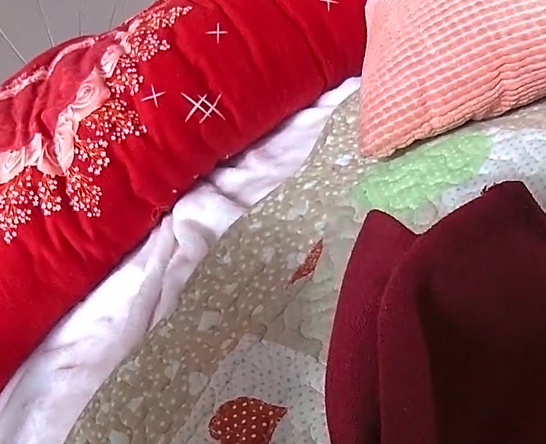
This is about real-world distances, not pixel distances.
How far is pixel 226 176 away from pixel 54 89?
21.3cm

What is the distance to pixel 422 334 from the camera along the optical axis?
103 millimetres

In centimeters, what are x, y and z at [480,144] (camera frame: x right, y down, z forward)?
(12.1, -5.4, 25.3)

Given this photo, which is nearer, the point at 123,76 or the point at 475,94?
the point at 475,94

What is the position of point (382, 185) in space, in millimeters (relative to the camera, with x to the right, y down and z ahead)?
(67, -24, 277)

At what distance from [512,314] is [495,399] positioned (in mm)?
25

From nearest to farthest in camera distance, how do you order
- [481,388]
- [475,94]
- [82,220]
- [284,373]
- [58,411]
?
[481,388] < [284,373] < [475,94] < [58,411] < [82,220]

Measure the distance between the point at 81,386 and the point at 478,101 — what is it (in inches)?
13.73

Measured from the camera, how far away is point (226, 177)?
1.480 feet

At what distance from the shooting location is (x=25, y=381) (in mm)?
392

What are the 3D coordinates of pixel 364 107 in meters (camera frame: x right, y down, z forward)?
(0.055, -0.077, 0.285)

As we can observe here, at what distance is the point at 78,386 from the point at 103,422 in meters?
0.088

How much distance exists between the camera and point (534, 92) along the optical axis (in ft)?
0.818

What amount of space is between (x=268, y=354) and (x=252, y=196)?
18.6 cm

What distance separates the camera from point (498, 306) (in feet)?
0.363

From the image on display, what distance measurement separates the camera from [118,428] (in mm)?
243

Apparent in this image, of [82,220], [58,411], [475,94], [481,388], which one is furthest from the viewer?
[82,220]

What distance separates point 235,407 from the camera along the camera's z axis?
0.689ft

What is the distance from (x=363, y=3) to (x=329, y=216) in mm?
286

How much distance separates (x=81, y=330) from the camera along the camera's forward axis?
388mm

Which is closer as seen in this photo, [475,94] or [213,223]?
[475,94]

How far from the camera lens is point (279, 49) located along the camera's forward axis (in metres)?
0.422
